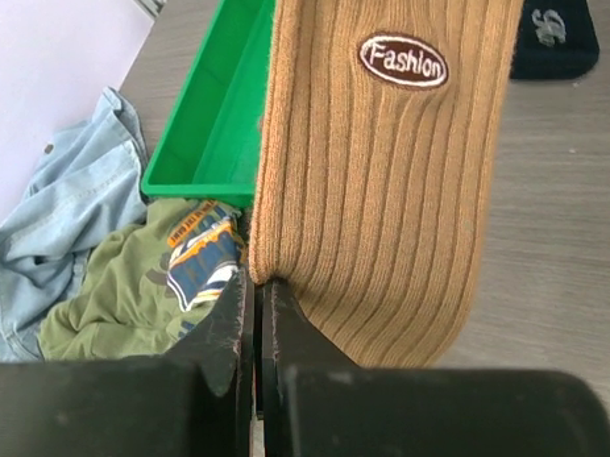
[request] Is the spot at <207, 325> or is the spot at <398, 11> the farther one from the camera?
[reply] The spot at <398, 11>, it's more distant.
[request] In the actual world, the spot at <146, 82> is how far from the spot at <287, 127> in centimetres?
[reply] roughly 74.1 centimeters
[request] Tell me if the spot at <0, 140> is beyond 48 centimeters from the camera. Reply YES or NO.
[reply] YES
[request] Does the spot at <225, 146> appear closer to the camera than the spot at <146, 82> in this picture? Reply YES or NO.
[reply] YES
[request] distance from camera to the spot at <440, 98> in centimetres?
[reply] Roughly 14.2 centimeters.
[request] Estimate the real-world distance between the spot at <225, 146> and the spot at <440, 98>. Report lengths in centimetres.
[reply] The distance is about 50.5 centimeters.
[request] Camera-to-spot at <287, 127> range in centimetres?
[reply] About 13.1 centimeters.
